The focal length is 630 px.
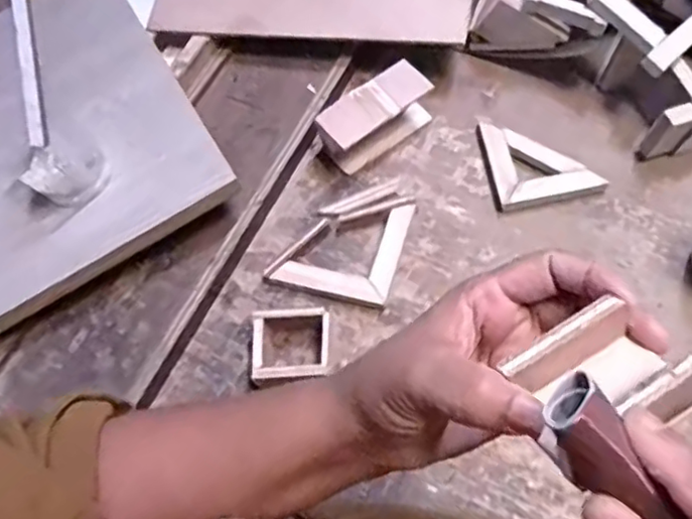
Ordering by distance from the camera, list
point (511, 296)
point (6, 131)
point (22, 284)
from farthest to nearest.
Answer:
point (6, 131) → point (22, 284) → point (511, 296)

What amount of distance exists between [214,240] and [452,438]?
0.374 metres

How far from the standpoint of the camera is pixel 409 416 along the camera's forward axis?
259 mm

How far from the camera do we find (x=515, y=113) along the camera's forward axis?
64.5 cm

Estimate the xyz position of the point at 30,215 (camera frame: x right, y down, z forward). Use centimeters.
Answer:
(-27.3, -4.1, 59.1)

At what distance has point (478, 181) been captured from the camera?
0.613 metres

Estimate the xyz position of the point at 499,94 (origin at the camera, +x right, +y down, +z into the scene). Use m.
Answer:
(0.164, -0.177, 0.652)

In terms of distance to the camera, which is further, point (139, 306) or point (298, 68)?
point (298, 68)

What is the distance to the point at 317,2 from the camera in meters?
0.637

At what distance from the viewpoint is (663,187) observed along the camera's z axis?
594 millimetres

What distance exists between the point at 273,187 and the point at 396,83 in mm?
158

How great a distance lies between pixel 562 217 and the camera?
0.586m

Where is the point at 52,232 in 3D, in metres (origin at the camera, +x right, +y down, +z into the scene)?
(-0.250, -0.025, 0.581)

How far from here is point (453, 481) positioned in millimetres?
526

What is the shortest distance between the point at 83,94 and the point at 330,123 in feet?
0.819

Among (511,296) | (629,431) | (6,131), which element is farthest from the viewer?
(6,131)

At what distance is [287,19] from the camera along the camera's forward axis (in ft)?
2.081

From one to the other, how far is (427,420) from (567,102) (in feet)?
1.619

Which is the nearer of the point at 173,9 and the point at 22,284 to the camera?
the point at 22,284

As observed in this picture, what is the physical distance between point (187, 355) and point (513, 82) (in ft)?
1.399

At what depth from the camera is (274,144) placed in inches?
25.79

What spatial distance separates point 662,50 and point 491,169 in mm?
193

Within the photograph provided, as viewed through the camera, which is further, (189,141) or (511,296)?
(189,141)
